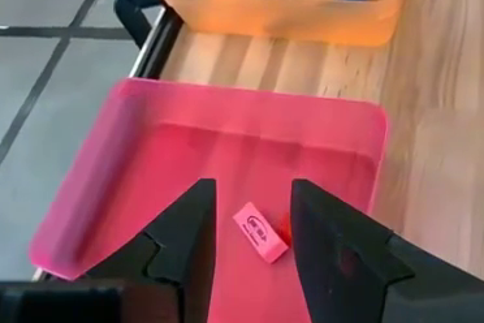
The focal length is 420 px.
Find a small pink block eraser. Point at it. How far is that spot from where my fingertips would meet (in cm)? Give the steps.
Where the fingertips would meet: pixel (260, 201), depth ≈ 11.0 cm
Small pink block eraser: pixel (260, 231), depth ≈ 34.6 cm
Ahead = object depth - fingertip depth = 34.6 - 11.0 = 23.6 cm
Right of the fingertips ≈ 2.2 cm
Down from the fingertips ≈ 6.6 cm
Straight-line distance = sqrt(ahead^2 + right^2 + down^2) = sqrt(23.6^2 + 2.2^2 + 6.6^2) = 24.6 cm
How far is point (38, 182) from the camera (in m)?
1.75
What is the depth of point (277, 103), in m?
0.35
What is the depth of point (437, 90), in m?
0.37
